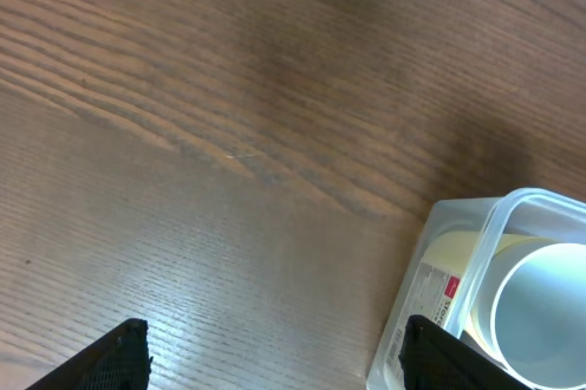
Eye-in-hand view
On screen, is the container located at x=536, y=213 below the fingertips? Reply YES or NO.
NO.

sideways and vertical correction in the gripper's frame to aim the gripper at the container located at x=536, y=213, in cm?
The sideways and vertical offset from the gripper's axis to the container located at x=536, y=213 is 15.1 cm to the right and 2.7 cm down.

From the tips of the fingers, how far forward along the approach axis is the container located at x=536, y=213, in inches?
4.6 in from the fingertips.

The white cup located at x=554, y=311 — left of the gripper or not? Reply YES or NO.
NO.

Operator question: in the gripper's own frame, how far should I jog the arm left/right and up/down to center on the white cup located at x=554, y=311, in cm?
It's 17.5 cm to the right and 8.9 cm down in the gripper's frame.

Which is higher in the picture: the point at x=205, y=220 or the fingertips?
In the picture, the point at x=205, y=220 appears higher than the fingertips.

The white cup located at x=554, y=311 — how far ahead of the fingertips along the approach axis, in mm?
That'd be 107 mm.

